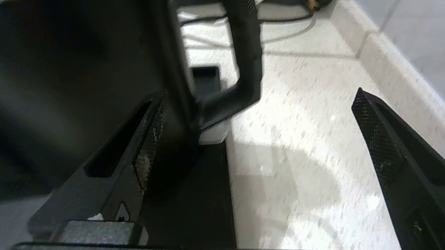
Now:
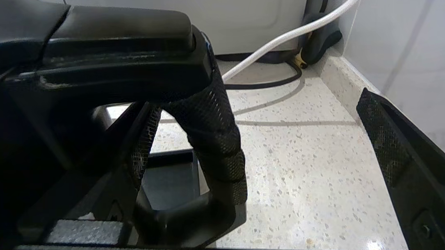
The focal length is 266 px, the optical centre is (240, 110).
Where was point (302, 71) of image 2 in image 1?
[314, 12]
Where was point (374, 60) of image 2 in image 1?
[377, 0]
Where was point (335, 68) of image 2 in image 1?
[343, 10]
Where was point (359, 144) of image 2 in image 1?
[355, 73]
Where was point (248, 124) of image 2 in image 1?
hidden
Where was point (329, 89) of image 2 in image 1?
[337, 29]
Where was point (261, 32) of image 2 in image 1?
out of view
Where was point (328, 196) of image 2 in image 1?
[322, 107]
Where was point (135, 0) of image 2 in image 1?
out of view
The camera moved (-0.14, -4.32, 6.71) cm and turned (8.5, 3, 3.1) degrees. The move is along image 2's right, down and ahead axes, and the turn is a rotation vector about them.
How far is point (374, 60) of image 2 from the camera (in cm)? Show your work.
In image 1: (377, 0)
Lens distortion: small
Without the rotation = (377, 0) rotated by (-8.5, -3, -3.1) degrees = (349, 40)
Shift in x = 349 - 374 = -25 px
Pixels from centre = 349 - 240 = 109 px
Depth = (focal length · move right - pixels from centre · move ahead) / shift = (266 · (-0.14) - 109 · 6.71) / (-25) = (-37.24 - 731.39) / (-25) = -768.63 / (-25) = 30.7 cm
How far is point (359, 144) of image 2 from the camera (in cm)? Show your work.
In image 1: (355, 73)
Lens distortion: small
Without the rotation = (355, 73) rotated by (-8.5, -3, -3.1) degrees = (337, 107)
Shift in y = 107 - 144 = -37 px
Pixels from centre = 107 - 110 = -3 px
Depth = (focal length · move down - pixels from centre · move ahead) / shift = (266 · (-4.32) - (-3) · 6.71) / (-37) = (-1149.12 - (-20.13)) / (-37) = -1128.99 / (-37) = 30.5 cm
